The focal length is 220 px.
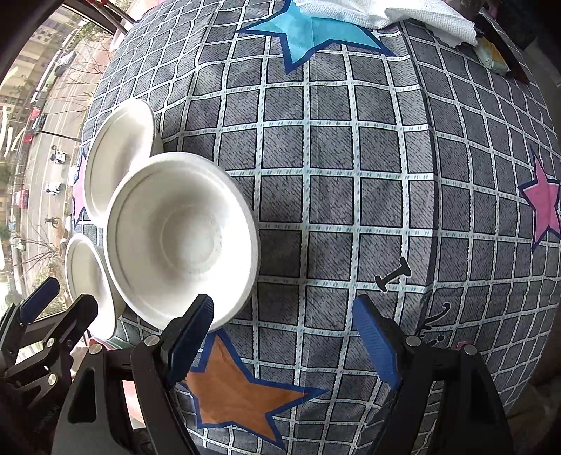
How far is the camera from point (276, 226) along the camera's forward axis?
194 millimetres

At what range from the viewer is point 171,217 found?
193 mm

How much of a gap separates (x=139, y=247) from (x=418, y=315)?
283 millimetres

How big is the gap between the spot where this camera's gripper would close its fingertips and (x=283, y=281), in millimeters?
66

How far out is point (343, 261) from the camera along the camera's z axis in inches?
7.21

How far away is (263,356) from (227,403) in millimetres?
109

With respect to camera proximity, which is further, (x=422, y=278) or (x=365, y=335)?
(x=422, y=278)

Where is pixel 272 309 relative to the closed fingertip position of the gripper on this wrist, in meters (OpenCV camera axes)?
(-0.007, 0.035, 0.070)

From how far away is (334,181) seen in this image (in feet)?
0.590

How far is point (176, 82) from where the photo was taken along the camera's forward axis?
0.207 metres

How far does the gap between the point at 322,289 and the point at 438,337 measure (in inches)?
5.93

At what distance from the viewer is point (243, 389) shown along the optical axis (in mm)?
212

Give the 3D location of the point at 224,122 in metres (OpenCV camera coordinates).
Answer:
(-0.057, -0.118, 0.198)

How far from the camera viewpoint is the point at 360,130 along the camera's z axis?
170mm

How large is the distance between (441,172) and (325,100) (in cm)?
13.2

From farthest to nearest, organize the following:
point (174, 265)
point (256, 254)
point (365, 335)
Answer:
1. point (174, 265)
2. point (256, 254)
3. point (365, 335)

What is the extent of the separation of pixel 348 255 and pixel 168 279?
0.172 meters

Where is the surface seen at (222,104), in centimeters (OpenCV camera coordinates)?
(-6.1, -14.1, 19.7)

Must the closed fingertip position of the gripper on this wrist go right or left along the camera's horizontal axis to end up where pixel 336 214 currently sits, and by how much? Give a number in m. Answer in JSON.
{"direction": "right", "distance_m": 0.048}

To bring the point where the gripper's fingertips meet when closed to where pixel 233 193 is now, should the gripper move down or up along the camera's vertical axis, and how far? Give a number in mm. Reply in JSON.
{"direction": "up", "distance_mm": 64}

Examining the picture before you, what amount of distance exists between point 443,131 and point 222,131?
8.93 inches

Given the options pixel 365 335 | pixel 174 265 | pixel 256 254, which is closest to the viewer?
pixel 365 335

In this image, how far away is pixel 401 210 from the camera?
16.9cm

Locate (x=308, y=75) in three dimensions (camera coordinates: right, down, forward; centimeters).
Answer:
(3.0, -16.5, 17.6)

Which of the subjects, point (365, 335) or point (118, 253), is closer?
point (365, 335)

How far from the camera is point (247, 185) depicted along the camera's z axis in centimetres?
19.7
